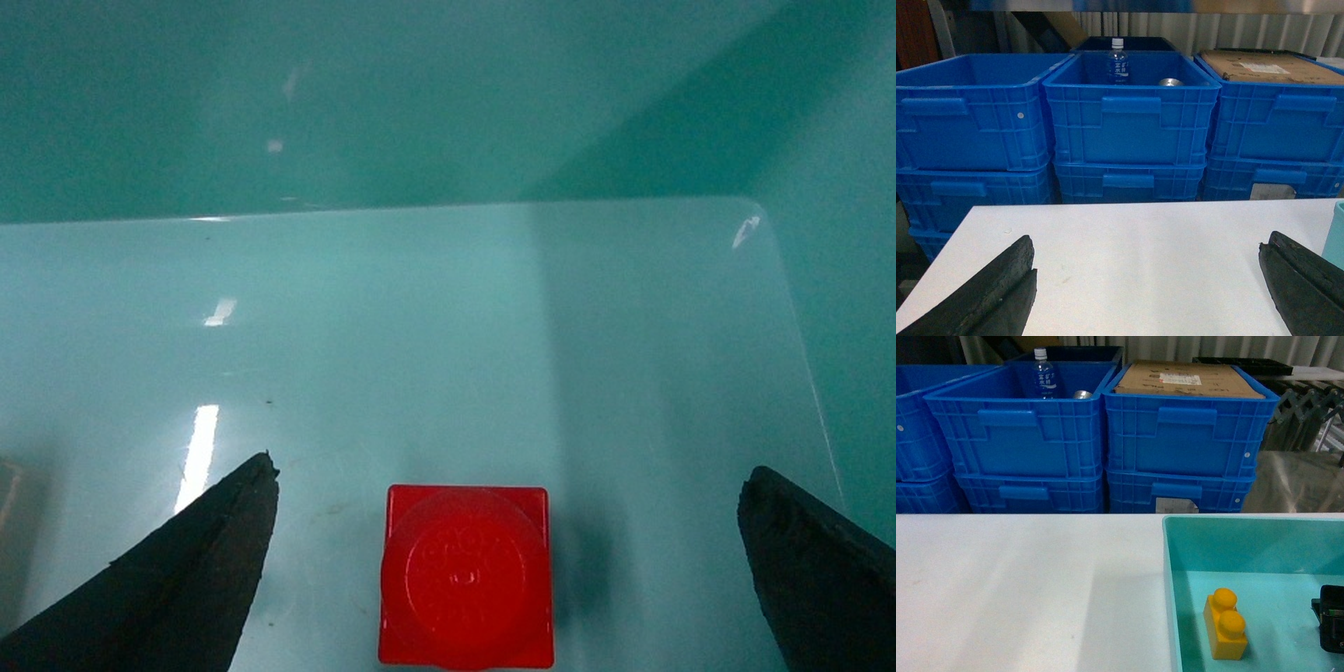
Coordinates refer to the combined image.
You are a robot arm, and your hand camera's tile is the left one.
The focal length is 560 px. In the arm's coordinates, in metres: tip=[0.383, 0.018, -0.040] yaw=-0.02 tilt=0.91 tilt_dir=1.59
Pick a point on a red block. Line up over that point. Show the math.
Red block: at (465, 574)
Where the gripper would land: (502, 493)
Gap right in the image ≈ -0.007 m
Gap up in the image ≈ -0.016 m
Image right, in the arm's axes = (cos(yaw), sin(yaw)) = (cos(-0.02), sin(-0.02)) = (1.000, -0.020)
Image up, in the arm's axes = (-sin(yaw), cos(yaw)) = (0.020, 1.000)
Move = gap right × image right + gap up × image up = -0.007 × (1.000, -0.020) + (-0.016) × (0.020, 1.000) = (-0.007, -0.016) m
New position = tip + move = (0.383, 0.018) + (-0.007, -0.016) = (0.376, 0.002) m
Length of the move = √((-0.007)² + (-0.016)²) = 0.017 m
Lined up to begin with (within 0.02 m)? 0.017 < 0.02, so yes
